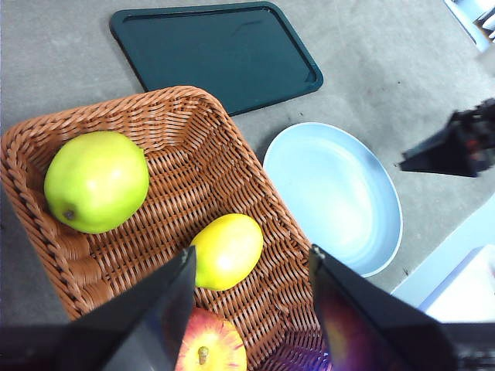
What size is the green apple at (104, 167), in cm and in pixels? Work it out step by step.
Actual size: about 7.9 cm
Opposite edges: (74, 228), (121, 134)
Apparent size = sqrt((121 - 74)^2 + (228 - 134)^2) = 105 px
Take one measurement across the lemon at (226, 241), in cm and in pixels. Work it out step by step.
Actual size: about 6.1 cm
Opposite edges: (224, 215), (232, 287)
Apparent size = sqrt((232 - 224)^2 + (287 - 215)^2) = 72 px
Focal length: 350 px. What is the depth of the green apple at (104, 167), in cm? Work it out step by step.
Distance = focal length * actual size / apparent size = 350 * 7.9 / 105 = 26.3 cm
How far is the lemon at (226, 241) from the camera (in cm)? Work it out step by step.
Distance = focal length * actual size / apparent size = 350 * 6.1 / 72 = 29.7 cm
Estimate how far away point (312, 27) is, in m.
0.581
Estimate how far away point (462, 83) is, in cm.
73.1
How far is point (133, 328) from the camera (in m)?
0.078
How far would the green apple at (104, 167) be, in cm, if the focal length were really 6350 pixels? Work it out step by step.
Distance = focal length * actual size / apparent size = 6350 * 7.9 / 105 = 477.8 cm
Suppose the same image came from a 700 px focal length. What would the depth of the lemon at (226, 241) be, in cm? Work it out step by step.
Distance = focal length * actual size / apparent size = 700 * 6.1 / 72 = 59.3 cm
